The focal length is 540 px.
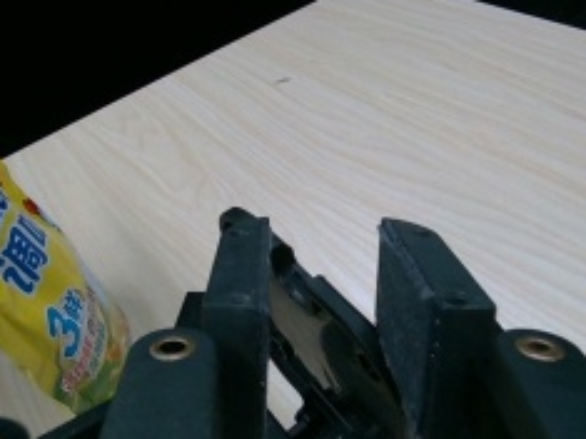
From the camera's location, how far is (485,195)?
0.354 metres

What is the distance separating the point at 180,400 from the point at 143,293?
295 millimetres

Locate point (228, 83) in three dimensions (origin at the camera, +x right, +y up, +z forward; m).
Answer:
(-0.061, 0.128, 0.512)

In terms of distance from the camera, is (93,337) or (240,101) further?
(240,101)

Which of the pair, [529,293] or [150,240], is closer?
[529,293]

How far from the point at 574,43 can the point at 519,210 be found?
0.214 meters

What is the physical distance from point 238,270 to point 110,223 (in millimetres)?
336

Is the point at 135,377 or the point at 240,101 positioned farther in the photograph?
the point at 240,101

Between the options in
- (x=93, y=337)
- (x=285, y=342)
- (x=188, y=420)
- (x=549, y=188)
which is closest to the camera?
(x=188, y=420)

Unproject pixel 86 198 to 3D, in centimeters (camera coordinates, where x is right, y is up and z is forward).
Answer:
(-16.3, 1.7, 42.3)

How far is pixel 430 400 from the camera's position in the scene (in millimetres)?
74

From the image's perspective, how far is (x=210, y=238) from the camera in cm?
36.7

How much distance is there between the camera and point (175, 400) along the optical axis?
60 mm

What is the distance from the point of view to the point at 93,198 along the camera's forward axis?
16.60 inches

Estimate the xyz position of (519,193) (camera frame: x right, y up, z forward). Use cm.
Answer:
(14.5, 1.7, 35.0)

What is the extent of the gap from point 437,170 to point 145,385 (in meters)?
0.341

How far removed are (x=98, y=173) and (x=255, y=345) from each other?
1.327 feet

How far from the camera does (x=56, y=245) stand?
0.746ft

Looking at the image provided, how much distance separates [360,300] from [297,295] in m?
0.205

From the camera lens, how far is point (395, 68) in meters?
0.482

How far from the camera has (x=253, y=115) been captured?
466 mm

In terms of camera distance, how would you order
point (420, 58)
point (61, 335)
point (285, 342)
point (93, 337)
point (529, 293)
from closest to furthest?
point (285, 342) < point (61, 335) < point (93, 337) < point (529, 293) < point (420, 58)

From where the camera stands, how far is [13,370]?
31.5cm
